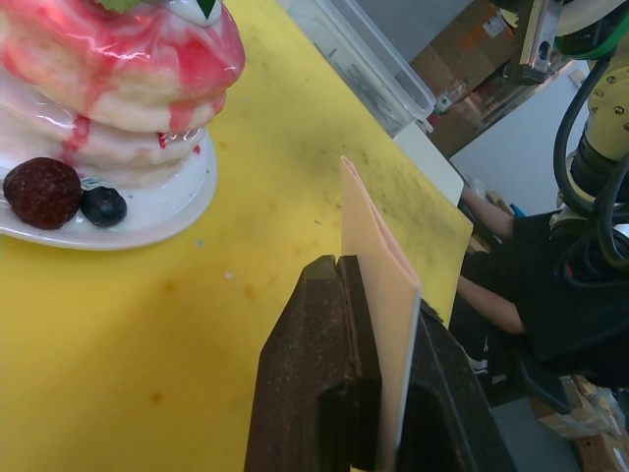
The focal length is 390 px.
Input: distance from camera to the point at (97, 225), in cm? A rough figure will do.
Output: ~12 centimeters
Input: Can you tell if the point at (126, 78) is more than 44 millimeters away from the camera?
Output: yep
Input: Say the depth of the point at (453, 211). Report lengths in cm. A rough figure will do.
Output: ~46 centimeters
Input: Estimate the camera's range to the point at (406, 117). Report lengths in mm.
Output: ~454 millimeters
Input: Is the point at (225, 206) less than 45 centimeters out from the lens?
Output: yep
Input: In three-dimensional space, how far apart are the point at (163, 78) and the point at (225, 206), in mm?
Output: ~84 millimeters
